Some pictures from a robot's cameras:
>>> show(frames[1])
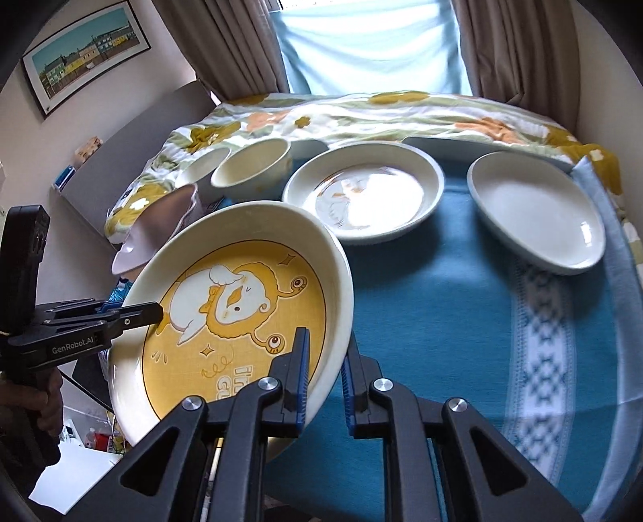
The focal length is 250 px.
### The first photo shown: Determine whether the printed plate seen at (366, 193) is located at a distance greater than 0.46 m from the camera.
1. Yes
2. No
2.

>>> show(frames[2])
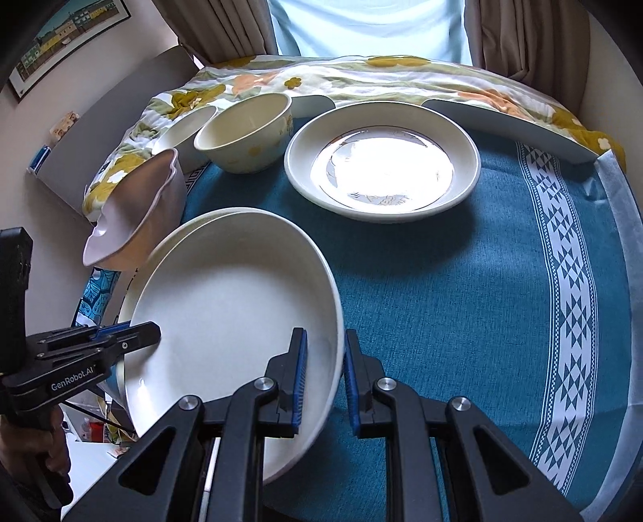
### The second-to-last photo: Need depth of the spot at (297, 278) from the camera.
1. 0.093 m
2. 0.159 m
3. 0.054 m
2.

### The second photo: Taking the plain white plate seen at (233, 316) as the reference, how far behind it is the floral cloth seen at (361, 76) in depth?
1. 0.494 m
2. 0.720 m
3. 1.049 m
1.

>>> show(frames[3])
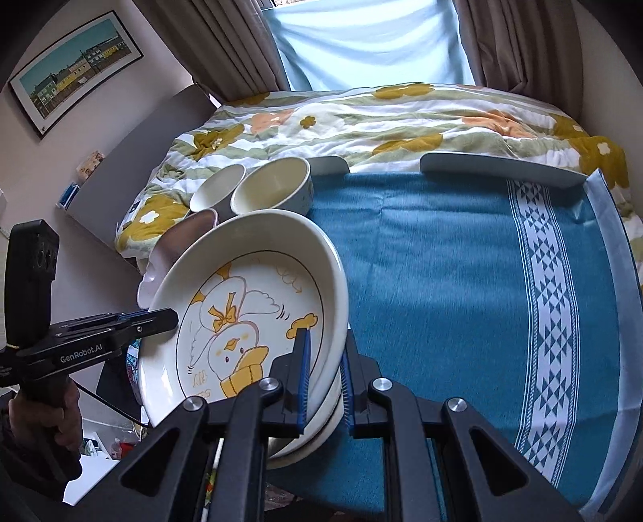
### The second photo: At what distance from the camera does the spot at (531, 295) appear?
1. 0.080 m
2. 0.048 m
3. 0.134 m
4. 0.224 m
3.

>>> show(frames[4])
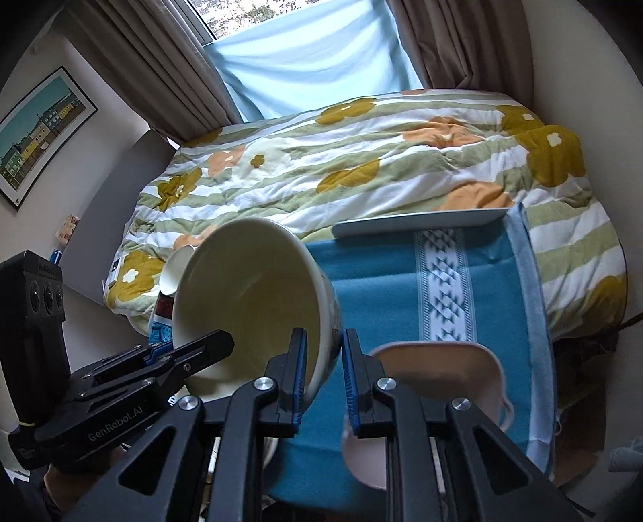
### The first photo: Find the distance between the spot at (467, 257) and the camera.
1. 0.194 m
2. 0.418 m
1.

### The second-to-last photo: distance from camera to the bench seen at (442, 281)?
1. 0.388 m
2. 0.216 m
2.

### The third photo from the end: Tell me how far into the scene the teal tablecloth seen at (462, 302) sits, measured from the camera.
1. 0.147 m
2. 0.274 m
1.

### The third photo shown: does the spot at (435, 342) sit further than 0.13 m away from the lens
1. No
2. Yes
2.

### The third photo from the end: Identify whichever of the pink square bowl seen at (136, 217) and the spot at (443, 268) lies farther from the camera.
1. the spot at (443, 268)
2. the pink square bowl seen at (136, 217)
2.

